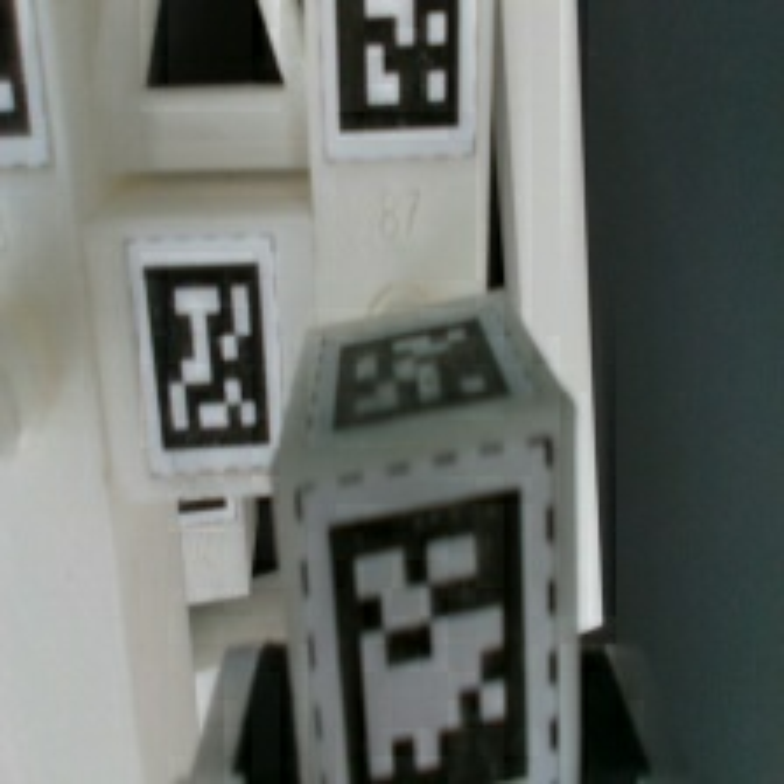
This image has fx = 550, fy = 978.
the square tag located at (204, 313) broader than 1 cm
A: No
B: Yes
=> B
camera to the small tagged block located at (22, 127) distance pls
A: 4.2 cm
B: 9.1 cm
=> B
